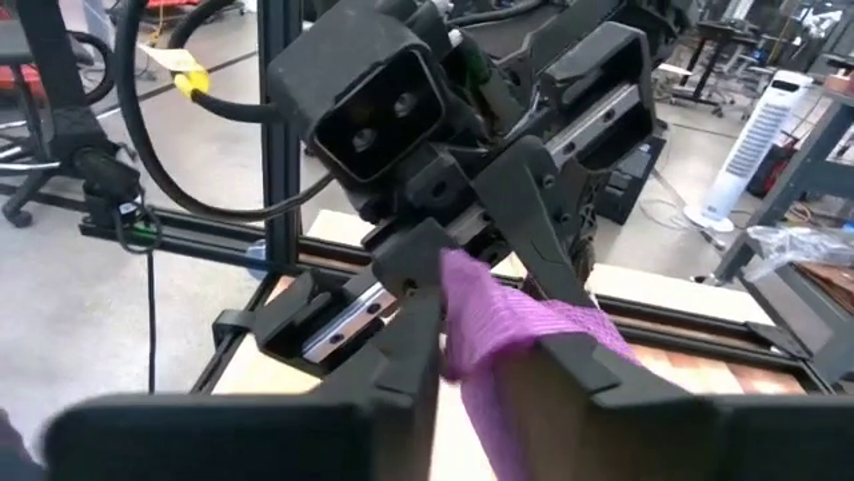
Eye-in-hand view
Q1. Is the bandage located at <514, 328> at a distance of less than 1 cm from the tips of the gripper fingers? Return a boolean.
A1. false

